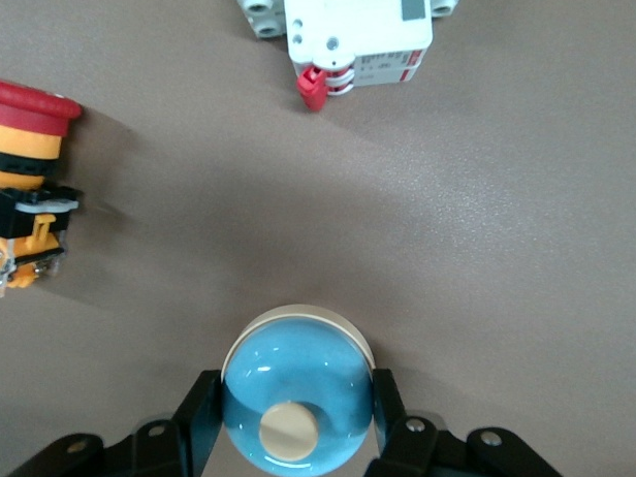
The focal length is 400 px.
Measured from the camera, the farther of the cream push button at (297, 406) and point (128, 145) is point (128, 145).
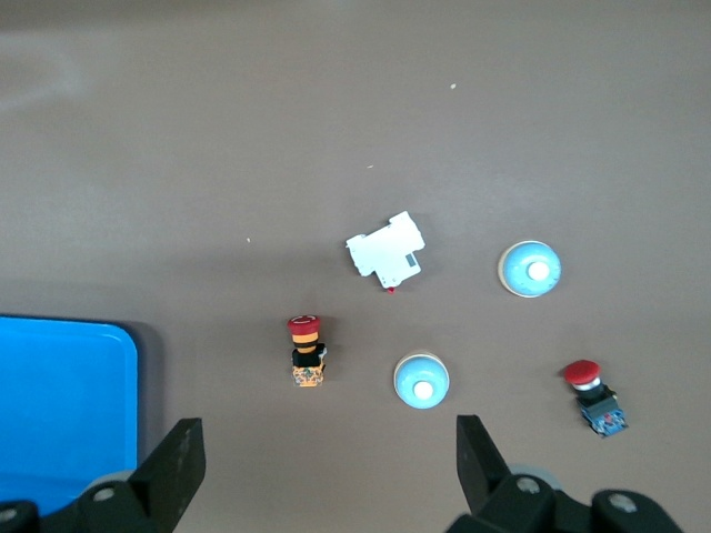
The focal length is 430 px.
Measured from the camera, the farther of point (520, 363) and point (84, 514) is point (520, 363).
